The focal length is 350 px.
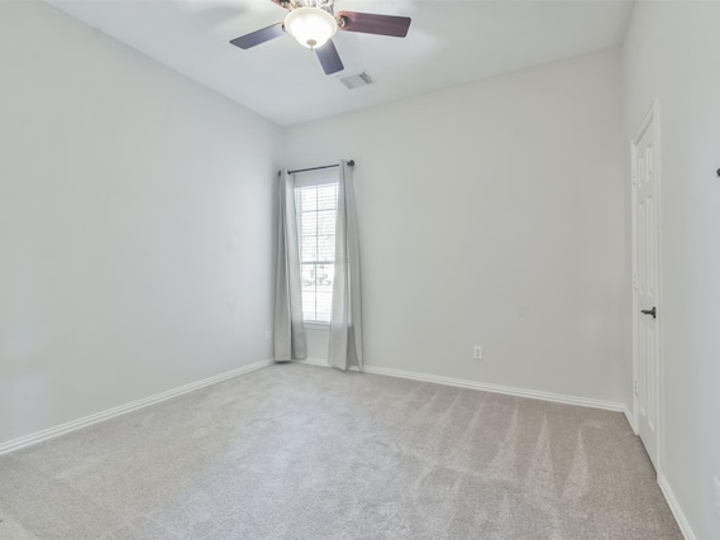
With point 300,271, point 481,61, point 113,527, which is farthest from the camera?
point 300,271

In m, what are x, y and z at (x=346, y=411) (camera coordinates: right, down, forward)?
(-0.11, 1.16, 2.90)

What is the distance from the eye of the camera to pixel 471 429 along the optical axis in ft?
8.40

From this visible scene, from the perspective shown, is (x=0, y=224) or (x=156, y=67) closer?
(x=0, y=224)

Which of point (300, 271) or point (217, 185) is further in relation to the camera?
point (300, 271)

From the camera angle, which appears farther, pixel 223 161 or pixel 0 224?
pixel 223 161

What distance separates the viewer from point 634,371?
2.50m

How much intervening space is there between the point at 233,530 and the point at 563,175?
3386 mm

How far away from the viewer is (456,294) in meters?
3.51

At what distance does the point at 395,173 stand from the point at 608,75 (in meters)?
1.99

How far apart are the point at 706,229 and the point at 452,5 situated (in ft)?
6.90

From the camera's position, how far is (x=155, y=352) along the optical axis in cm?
317

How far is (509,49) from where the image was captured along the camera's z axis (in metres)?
2.93

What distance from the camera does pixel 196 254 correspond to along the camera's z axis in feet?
11.6

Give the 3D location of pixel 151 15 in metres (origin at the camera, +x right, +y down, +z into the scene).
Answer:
(-1.52, -1.85, 2.60)

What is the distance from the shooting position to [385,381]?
365cm

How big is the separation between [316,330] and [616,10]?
393cm

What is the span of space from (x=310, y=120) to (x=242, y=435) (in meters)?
3.55

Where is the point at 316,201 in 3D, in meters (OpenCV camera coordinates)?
(-0.53, -0.84, 4.36)

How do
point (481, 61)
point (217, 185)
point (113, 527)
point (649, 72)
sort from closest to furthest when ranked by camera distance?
point (113, 527)
point (649, 72)
point (481, 61)
point (217, 185)

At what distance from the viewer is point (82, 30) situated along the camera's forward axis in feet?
8.80

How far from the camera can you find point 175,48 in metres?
2.99

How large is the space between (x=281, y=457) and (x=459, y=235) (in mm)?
2461
